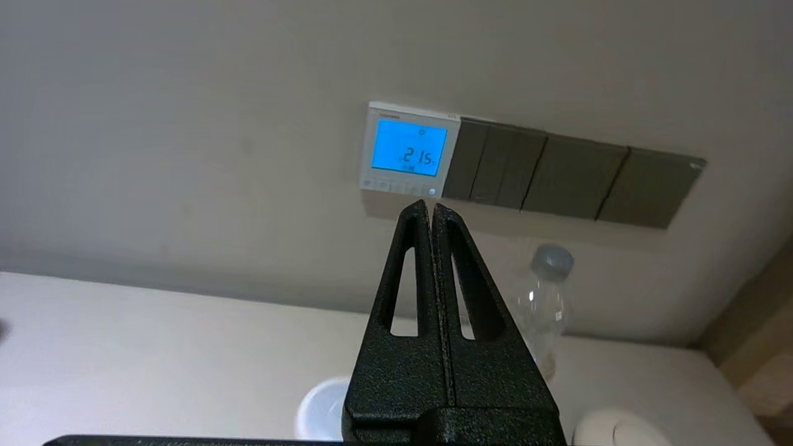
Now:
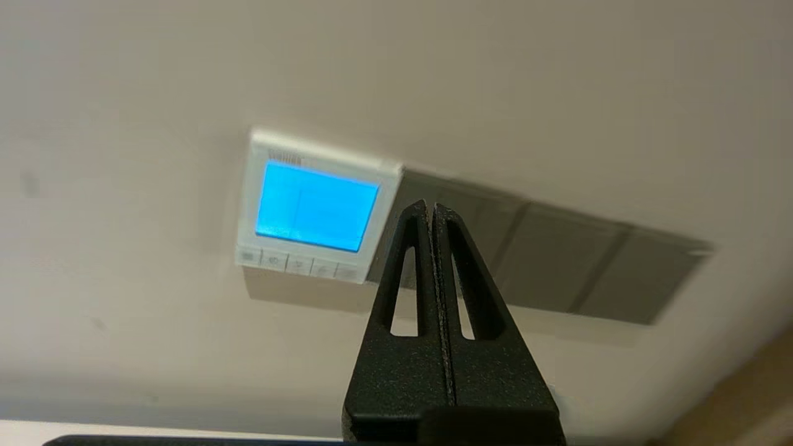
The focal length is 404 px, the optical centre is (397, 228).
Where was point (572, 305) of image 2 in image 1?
[594, 211]
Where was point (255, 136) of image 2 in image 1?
[371, 105]
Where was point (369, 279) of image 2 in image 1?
[444, 196]
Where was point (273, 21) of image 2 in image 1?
[380, 35]
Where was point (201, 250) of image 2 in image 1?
[337, 182]
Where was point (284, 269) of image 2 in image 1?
[389, 190]
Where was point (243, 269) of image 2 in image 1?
[363, 191]
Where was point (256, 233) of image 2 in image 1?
[372, 167]
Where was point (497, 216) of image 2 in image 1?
[528, 146]
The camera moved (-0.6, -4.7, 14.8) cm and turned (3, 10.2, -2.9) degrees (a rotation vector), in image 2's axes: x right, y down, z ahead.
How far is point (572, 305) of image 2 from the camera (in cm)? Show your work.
Same point in image 1: (594, 211)
Lens distortion: small
Corrected for the turn = (594, 211) rotated by (-3, -10.2, 2.9) degrees = (511, 240)
Parallax in y = 240 − 305 = -65 px
Pixels from centre = 240 − 228 = 12 px
Depth = (focal length × move down − pixels from centre × move ahead) / parallax = (404 × (-4.7) − 12 × 14.8) / (-65) = (-1898.8 − 177.6) / (-65) = -2076.4 / (-65) = 31.9 cm
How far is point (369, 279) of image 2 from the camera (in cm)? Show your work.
Same point in image 1: (444, 196)
Lens distortion: small
Corrected for the turn = (444, 196) rotated by (-3, -10.2, 2.9) degrees = (373, 218)
Parallax in y = 218 − 279 = -61 px
Pixels from centre = 218 − 228 = -10 px
Depth = (focal length × move down − pixels from centre × move ahead) / parallax = (404 × (-4.7) − (-10) × 14.8) / (-61) = (-1898.8 − (-148)) / (-61) = -1750.8 / (-61) = 28.7 cm
